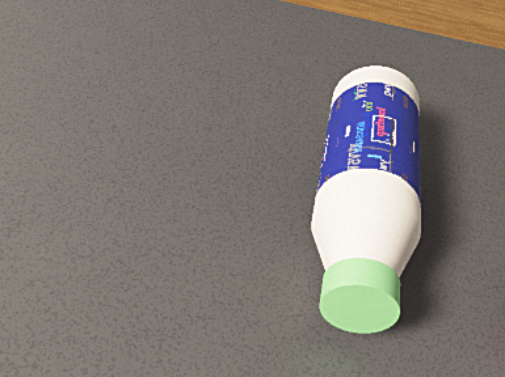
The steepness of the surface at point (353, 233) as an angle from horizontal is 37°.
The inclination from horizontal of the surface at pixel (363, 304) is 90°.
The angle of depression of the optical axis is 44°.
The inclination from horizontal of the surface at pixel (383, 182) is 1°.
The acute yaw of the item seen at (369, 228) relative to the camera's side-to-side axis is 79°.
